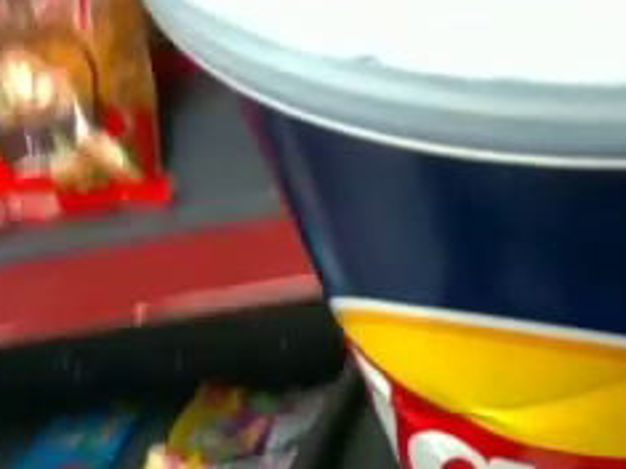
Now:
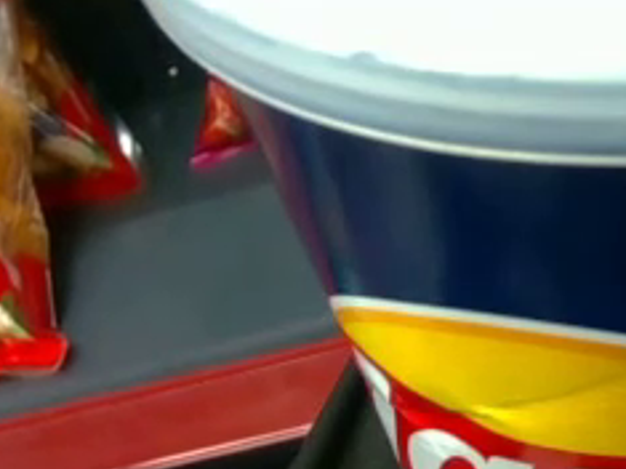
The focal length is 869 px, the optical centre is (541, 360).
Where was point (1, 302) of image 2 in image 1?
[116, 145]
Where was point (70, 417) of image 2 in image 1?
[175, 247]
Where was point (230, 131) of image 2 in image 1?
hidden
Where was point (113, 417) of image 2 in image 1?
[212, 250]
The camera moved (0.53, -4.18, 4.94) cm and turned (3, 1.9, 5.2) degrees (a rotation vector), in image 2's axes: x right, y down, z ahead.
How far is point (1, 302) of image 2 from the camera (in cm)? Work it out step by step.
In image 1: (116, 145)
Lens distortion: too large to triangulate
Estimated depth ≈ 39.3 cm
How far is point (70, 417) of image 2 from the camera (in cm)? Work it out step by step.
In image 1: (175, 247)
Lens distortion: small
Corrected for the turn = (175, 247) rotated by (-3, -1.9, -5.2) degrees = (136, 327)
Disparity in y = 327 - 417 = -90 px
Pixels from centre = 327 - 360 = -33 px
Depth = (focal length × move down - pixels from centre × move ahead) / disparity = (869 × (-4.18) - (-33) × 4.94) / (-90) = (-3632.42 - (-163.02)) / (-90) = -3469.4 / (-90) = 38.5 cm
